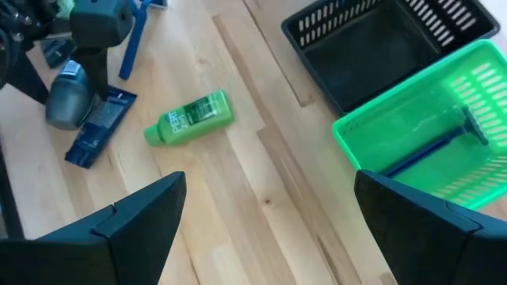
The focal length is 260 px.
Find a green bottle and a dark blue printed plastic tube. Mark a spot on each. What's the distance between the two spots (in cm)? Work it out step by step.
Green bottle: at (203, 115), depth ≈ 27.2 cm
Dark blue printed plastic tube: at (104, 119), depth ≈ 30.1 cm
Offset across the image ≈ 12.1 cm
Depth offset = 30.1 − 27.2 = 2.9 cm
Total distance = √(offset across the image² + depth offset²) = √(12.1² + 2.9²) = 12.4 cm
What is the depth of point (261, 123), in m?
0.290
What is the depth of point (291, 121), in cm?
28.6
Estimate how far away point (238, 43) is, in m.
0.308
